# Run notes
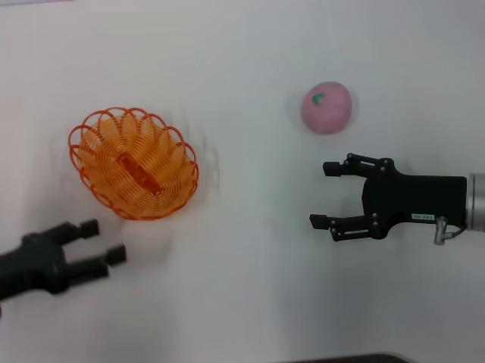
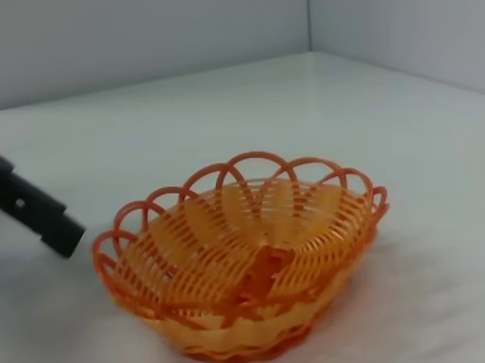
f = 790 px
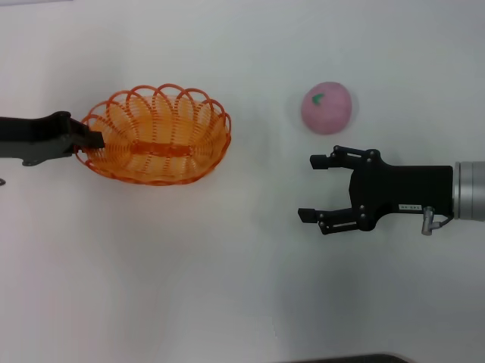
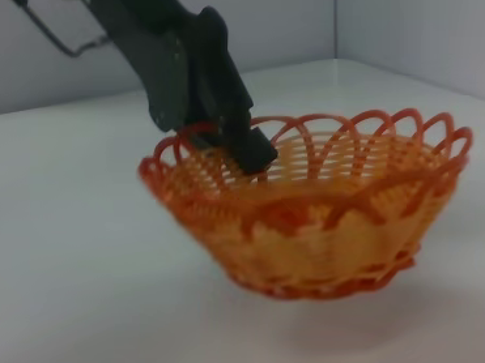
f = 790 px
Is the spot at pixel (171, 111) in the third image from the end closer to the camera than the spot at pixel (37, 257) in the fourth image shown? nope
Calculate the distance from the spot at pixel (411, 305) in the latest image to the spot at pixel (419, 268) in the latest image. 0.04 meters
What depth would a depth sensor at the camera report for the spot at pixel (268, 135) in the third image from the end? 0.66 meters
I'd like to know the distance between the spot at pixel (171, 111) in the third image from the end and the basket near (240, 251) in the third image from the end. 0.37 meters
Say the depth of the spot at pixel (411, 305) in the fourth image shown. 0.40 meters
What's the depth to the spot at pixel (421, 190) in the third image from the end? 0.52 meters
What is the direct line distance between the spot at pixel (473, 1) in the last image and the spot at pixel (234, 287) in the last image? 0.41 meters
